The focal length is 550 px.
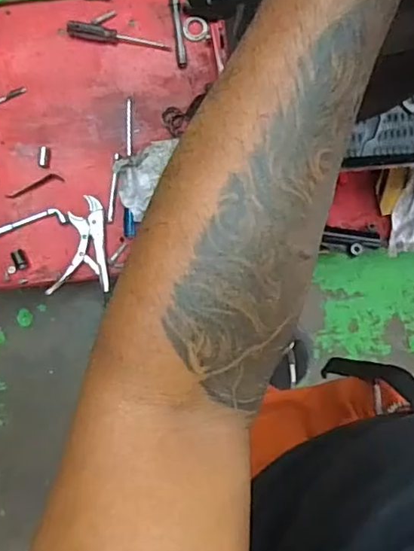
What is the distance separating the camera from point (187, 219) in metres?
0.219

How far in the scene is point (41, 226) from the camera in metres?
1.134

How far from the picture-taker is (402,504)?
297mm

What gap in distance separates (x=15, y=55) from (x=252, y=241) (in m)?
1.086

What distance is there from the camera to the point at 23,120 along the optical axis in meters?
1.124

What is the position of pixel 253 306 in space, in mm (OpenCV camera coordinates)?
(18, 13, 222)

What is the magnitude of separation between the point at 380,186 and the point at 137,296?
39.29 inches

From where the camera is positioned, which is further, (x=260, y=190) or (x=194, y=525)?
(x=260, y=190)

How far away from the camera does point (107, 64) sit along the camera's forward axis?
1.122m

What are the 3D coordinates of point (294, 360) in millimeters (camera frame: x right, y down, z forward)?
(197, 193, 1255)

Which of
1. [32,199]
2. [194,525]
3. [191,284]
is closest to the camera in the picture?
[194,525]

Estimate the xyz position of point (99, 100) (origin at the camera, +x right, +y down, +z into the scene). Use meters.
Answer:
(-0.227, -0.367, 1.132)

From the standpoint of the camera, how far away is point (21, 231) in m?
1.125

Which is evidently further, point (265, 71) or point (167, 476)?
point (265, 71)

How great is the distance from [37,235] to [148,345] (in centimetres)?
98.6

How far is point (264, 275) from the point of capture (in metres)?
0.220

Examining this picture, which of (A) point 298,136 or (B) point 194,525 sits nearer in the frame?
(B) point 194,525

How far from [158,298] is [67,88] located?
102.8 cm

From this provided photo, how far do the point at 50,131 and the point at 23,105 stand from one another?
77mm

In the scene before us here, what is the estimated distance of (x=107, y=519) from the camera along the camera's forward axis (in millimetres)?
185

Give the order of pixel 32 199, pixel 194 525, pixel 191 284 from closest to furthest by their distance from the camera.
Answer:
pixel 194 525 → pixel 191 284 → pixel 32 199

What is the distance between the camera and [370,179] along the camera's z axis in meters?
1.125
